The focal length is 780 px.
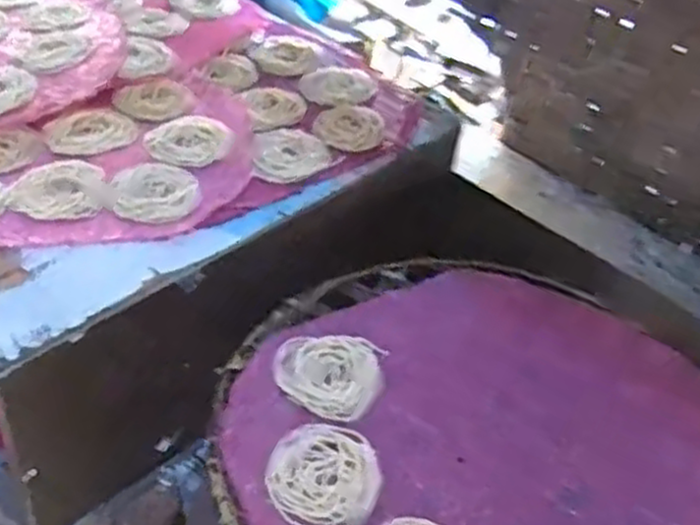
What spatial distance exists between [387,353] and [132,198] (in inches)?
9.98

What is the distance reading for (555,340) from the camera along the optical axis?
0.650 m

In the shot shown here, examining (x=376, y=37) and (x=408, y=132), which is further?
(x=376, y=37)

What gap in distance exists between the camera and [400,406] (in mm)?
578

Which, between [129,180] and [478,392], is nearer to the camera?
[478,392]

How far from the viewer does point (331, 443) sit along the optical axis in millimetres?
537

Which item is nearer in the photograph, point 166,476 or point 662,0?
point 166,476

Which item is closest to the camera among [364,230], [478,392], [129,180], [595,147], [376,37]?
[478,392]

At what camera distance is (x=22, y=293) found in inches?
22.29

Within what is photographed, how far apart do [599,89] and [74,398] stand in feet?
2.254

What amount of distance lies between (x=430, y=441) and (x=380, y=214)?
281mm

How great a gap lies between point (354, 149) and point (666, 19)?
0.371 metres

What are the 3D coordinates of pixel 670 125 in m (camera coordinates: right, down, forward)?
(0.355, -0.152, 0.898)

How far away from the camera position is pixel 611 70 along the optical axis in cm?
93.0

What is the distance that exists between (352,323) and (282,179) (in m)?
0.162

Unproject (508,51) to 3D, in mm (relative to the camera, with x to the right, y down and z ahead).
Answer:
(202, -269, 1021)

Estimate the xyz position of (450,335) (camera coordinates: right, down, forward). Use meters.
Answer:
(0.080, 0.059, 0.635)

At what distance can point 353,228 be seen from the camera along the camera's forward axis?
766mm

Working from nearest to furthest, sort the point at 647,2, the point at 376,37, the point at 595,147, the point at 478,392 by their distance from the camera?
the point at 478,392, the point at 647,2, the point at 595,147, the point at 376,37

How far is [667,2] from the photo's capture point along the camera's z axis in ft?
2.754

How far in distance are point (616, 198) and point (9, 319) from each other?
2.425 ft

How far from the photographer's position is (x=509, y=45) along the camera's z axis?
1.017 meters

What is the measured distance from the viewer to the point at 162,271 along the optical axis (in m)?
0.607
